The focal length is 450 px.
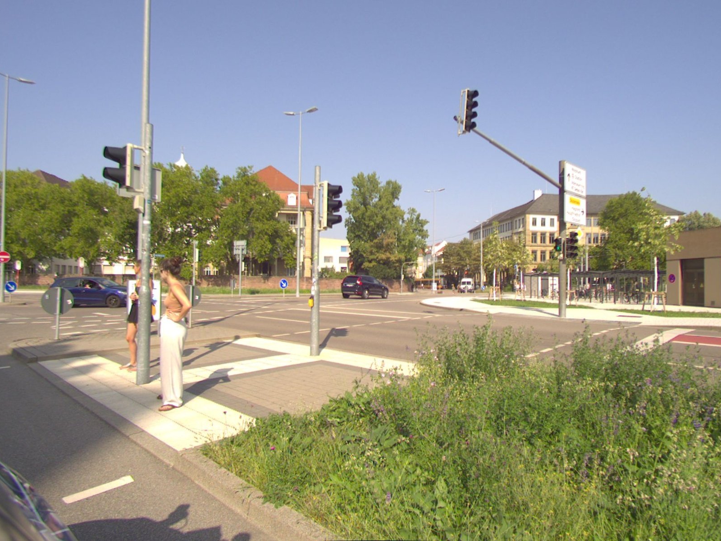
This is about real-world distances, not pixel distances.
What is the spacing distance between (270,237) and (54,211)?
30568mm

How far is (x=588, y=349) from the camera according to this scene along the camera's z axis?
353 inches

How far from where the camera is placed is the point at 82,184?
67.4m

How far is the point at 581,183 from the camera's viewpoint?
18254 mm

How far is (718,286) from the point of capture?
24559mm

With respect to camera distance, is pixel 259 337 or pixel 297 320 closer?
pixel 259 337

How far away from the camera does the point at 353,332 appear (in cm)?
1230

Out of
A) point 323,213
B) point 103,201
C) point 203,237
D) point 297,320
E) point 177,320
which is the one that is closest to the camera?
point 177,320

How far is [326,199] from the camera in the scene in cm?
824

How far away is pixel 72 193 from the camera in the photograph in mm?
68877

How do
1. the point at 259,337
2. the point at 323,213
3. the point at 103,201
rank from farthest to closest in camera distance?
the point at 103,201, the point at 259,337, the point at 323,213

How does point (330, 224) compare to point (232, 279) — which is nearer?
point (330, 224)

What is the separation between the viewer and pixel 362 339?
1087 centimetres

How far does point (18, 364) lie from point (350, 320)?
30.8ft

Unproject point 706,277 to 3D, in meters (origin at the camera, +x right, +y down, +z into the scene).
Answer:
(20.15, 0.39, 25.31)

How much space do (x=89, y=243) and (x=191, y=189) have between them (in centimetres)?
1690

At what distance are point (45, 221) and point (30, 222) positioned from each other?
8.82 ft

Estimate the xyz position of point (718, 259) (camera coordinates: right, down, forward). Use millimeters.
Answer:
(20323, -606, 24634)

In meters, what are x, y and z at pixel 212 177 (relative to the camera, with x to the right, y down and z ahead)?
(-22.90, -14.08, 71.06)

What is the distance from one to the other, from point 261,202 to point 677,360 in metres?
64.4

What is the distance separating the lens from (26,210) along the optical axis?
221 ft

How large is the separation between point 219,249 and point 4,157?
4193cm

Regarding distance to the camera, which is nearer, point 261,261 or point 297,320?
point 297,320
